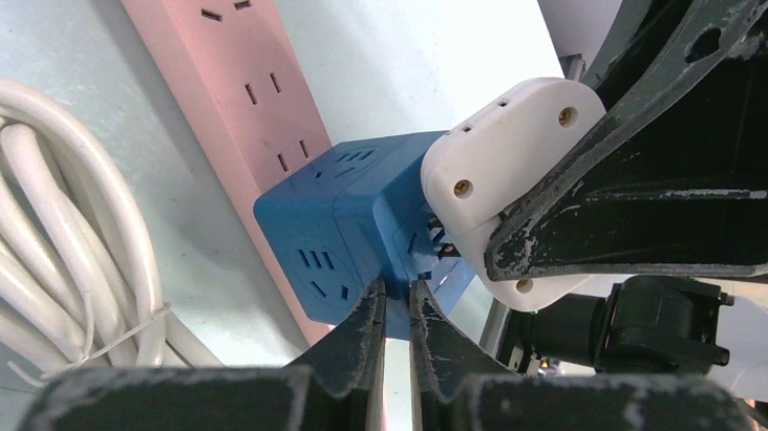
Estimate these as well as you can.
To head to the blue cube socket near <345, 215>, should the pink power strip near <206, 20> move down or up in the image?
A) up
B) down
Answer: B
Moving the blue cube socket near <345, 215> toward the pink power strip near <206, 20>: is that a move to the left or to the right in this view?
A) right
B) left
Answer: B
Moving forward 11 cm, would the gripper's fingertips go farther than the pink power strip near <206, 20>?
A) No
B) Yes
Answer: B
